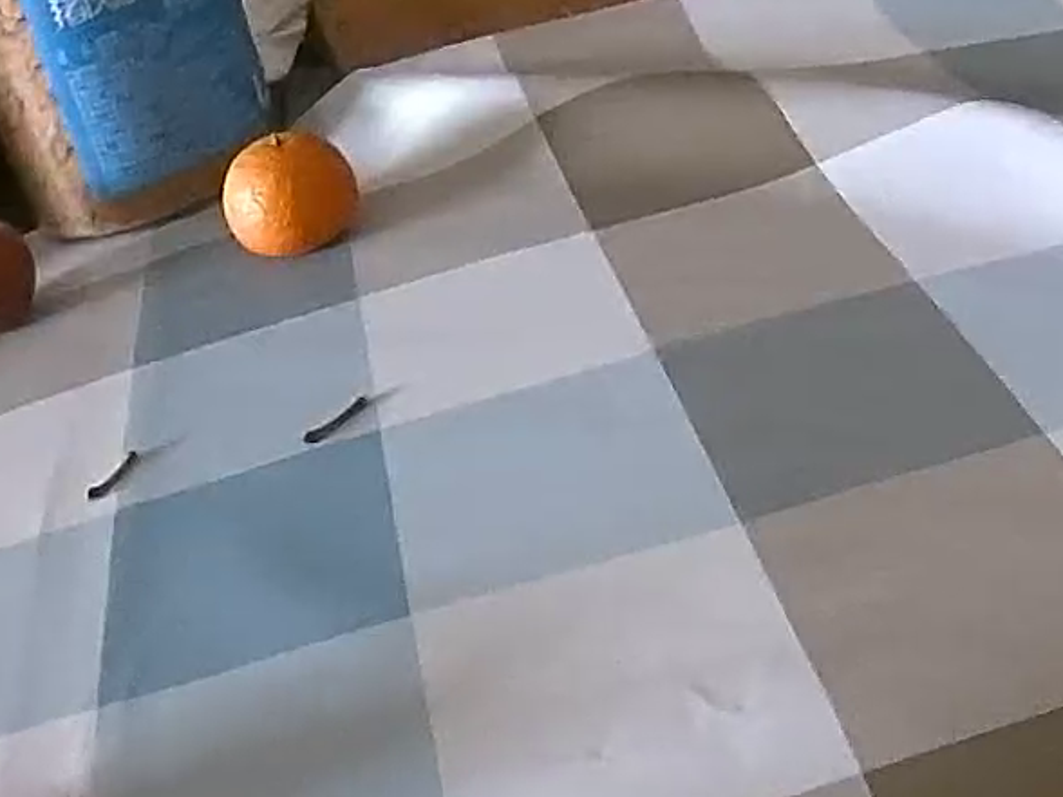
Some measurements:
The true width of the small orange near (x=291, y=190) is 3.9 centimeters.
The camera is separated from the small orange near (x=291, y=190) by 36.8 centimeters.
